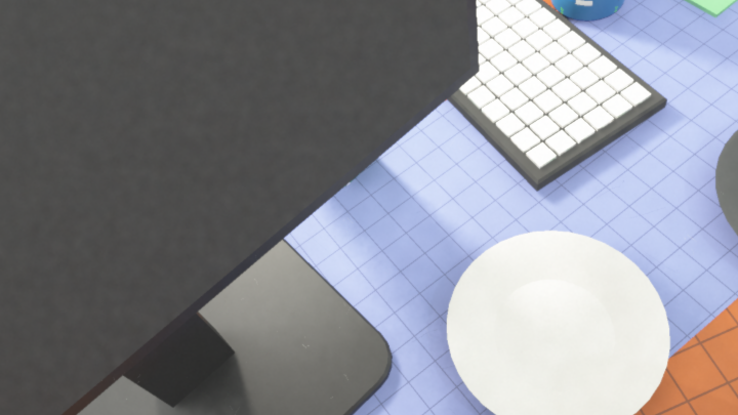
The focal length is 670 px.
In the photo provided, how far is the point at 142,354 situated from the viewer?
39.0 cm

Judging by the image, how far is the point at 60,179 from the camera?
0.281 meters

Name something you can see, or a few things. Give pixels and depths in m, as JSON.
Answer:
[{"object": "plate", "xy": [558, 333], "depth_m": 0.452}]

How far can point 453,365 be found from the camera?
18.02 inches

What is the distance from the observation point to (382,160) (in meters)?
0.558

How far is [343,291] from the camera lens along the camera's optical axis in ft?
1.644

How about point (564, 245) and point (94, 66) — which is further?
point (564, 245)

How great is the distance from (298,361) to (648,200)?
0.927 ft

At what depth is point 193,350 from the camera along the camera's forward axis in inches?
17.37

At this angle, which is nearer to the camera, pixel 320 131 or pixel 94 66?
pixel 94 66

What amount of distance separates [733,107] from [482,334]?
0.279 meters

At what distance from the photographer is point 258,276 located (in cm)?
50.9

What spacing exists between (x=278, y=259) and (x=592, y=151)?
0.844ft

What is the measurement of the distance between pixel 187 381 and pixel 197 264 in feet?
0.405

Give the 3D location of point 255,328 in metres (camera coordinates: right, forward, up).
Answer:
(-0.082, 0.487, -0.087)

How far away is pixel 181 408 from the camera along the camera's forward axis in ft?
1.524

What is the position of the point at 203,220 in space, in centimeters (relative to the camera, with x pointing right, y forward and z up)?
(-8.7, 35.6, -0.7)
